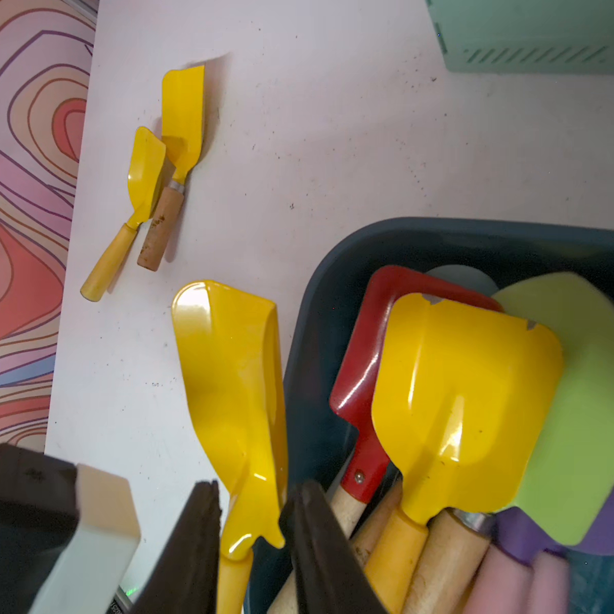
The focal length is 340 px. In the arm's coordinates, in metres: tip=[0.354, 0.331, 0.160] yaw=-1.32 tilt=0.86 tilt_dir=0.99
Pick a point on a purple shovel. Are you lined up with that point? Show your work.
Purple shovel: pixel (512, 589)
Where the gripper would land if lowered vertically: (389, 436)
Offset right in the picture ~ 0.047 m
Offset up in the picture ~ -0.055 m
Picture right, in the arm's axes = (cos(yaw), sin(yaw)) = (cos(-1.32), sin(-1.32)) = (0.248, -0.969)
Picture up, in the arm's axes = (-sin(yaw), cos(yaw)) = (0.969, 0.248)
Move = offset right * picture right + offset up * picture up = 0.047 * (0.248, -0.969) + (-0.055) * (0.969, 0.248) = (-0.042, -0.059) m
Goal = tip + move = (0.354, 0.331) + (-0.042, -0.059) = (0.312, 0.272) m
Length of the move = sqrt((-0.042)**2 + (-0.059)**2) = 0.072 m
Lined up (within 0.02 m)? 0.072 >= 0.02, so no
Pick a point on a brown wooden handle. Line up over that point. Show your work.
Brown wooden handle: pixel (172, 199)
Where the gripper would land if lowered vertically: (389, 436)
Offset right in the picture ~ -0.219 m
Offset up in the picture ~ 0.184 m
Picture right, in the arm's axes = (cos(yaw), sin(yaw)) = (cos(-1.32), sin(-1.32)) = (0.248, -0.969)
Picture up, in the arm's axes = (-sin(yaw), cos(yaw)) = (0.969, 0.248)
Move = offset right * picture right + offset up * picture up = -0.219 * (0.248, -0.969) + 0.184 * (0.969, 0.248) = (0.124, 0.258) m
Goal = tip + move = (0.354, 0.331) + (0.124, 0.258) = (0.478, 0.589) m
Length of the move = sqrt(0.124**2 + 0.258**2) = 0.286 m
Lined up before moving (within 0.02 m)? 0.286 >= 0.02, so no
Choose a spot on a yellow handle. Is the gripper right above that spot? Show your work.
Yellow handle: pixel (100, 278)
Where the gripper would land if lowered vertically: (389, 436)
Offset right in the picture ~ -0.348 m
Offset up in the picture ~ 0.123 m
Picture right, in the arm's axes = (cos(yaw), sin(yaw)) = (cos(-1.32), sin(-1.32)) = (0.248, -0.969)
Picture up, in the arm's axes = (-sin(yaw), cos(yaw)) = (0.969, 0.248)
Move = offset right * picture right + offset up * picture up = -0.348 * (0.248, -0.969) + 0.123 * (0.969, 0.248) = (0.033, 0.368) m
Goal = tip + move = (0.354, 0.331) + (0.033, 0.368) = (0.387, 0.699) m
Length of the move = sqrt(0.033**2 + 0.368**2) = 0.369 m
Lined up (within 0.02 m)? 0.369 >= 0.02, so no
